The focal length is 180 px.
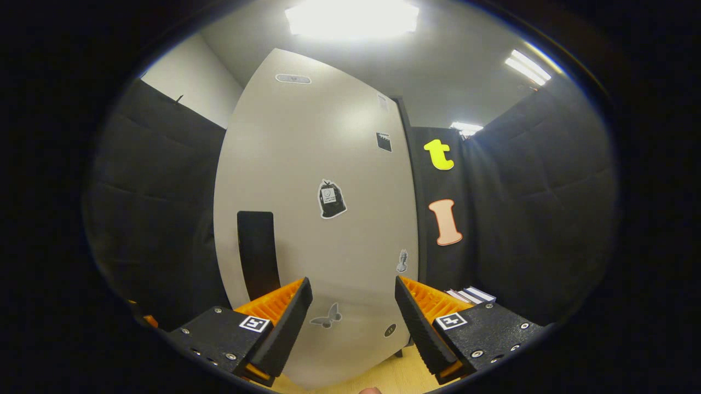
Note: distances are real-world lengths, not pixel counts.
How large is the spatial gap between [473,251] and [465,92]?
215.4 centimetres

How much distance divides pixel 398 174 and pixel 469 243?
2.866ft

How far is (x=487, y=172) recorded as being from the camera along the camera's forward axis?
82.9 cm

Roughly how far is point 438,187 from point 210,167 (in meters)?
1.395

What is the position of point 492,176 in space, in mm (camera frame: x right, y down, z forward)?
(864, -169, 791)

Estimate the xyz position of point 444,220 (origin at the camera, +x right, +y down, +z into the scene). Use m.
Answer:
(0.549, 0.132, 0.901)

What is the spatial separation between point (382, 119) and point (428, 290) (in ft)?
1.177

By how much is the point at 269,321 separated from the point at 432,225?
0.983 m

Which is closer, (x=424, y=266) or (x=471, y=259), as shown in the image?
(x=424, y=266)

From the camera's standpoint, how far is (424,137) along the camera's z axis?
110.5cm

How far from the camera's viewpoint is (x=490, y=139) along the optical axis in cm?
78.7

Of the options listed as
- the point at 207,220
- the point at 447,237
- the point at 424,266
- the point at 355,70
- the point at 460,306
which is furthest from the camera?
the point at 355,70

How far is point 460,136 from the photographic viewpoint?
1.097 m

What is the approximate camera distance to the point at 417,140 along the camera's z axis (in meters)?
1.097

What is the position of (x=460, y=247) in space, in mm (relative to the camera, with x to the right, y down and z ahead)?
(644, 312, 842)

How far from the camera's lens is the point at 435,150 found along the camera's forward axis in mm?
1064

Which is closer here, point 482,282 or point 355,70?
point 482,282

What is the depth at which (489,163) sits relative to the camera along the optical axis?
813mm

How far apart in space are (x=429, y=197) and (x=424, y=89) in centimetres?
179.8

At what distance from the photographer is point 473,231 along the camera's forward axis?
2.820ft

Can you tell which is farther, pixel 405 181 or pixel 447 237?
pixel 447 237

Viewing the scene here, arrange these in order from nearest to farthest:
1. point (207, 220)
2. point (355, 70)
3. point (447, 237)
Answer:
point (207, 220) < point (447, 237) < point (355, 70)

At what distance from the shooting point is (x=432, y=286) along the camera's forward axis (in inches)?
31.62
